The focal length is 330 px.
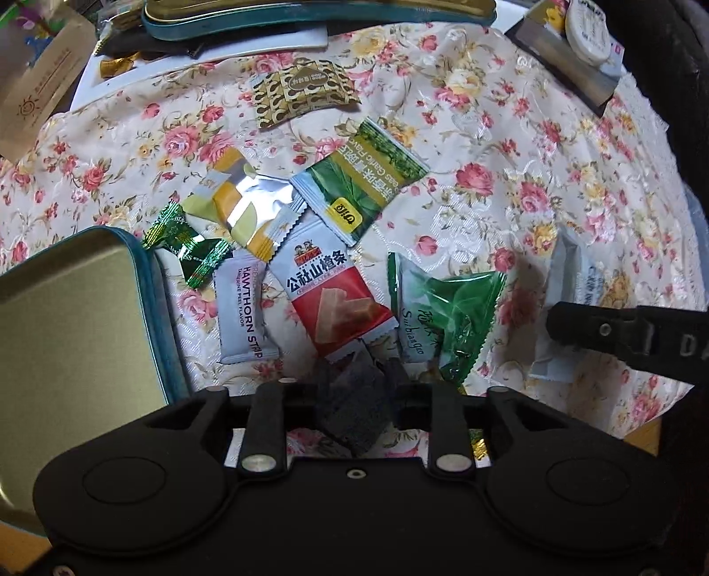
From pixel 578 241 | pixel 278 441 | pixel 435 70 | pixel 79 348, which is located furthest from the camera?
pixel 435 70

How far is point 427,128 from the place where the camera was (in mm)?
206

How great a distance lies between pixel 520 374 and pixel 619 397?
117 mm

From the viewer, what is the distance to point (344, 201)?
18.4cm

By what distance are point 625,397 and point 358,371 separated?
234 millimetres

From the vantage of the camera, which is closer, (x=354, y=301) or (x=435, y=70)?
(x=354, y=301)

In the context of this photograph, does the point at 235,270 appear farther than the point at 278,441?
Yes

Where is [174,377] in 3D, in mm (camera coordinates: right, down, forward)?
(-101, 49, 158)

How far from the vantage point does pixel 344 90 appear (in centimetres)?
19.1

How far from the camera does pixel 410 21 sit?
19.5cm

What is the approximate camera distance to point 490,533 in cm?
4.0

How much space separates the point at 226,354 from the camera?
0.171m

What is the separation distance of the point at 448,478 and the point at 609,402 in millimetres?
242

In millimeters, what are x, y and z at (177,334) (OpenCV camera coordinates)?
(-109, 28, 179)

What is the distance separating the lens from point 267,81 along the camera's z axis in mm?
189

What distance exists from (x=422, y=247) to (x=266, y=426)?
0.149 metres

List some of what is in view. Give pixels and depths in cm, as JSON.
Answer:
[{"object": "empty tin", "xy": [160, 319], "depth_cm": 16.0}, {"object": "red packet", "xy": [333, 301], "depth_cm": 18.0}, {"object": "dark packet", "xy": [350, 403], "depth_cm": 17.5}]

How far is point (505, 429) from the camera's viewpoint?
0.233 ft
